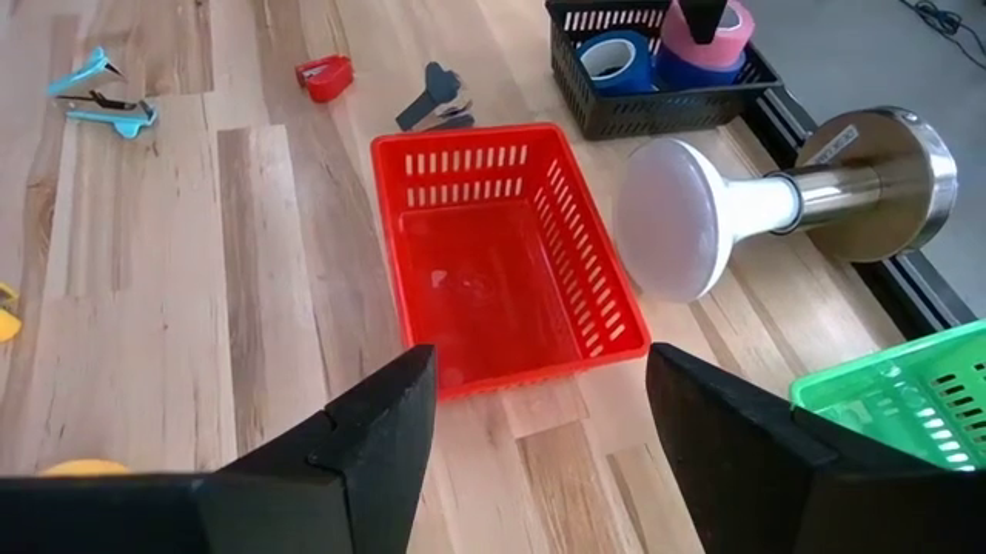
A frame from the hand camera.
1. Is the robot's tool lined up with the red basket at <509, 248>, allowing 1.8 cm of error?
nope
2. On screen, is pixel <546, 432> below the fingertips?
yep
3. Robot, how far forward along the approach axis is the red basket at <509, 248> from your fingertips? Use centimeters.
21.0 cm
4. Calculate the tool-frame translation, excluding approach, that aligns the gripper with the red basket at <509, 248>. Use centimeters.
0.7 cm left; 4.0 cm down
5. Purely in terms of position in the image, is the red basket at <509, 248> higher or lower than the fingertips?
higher
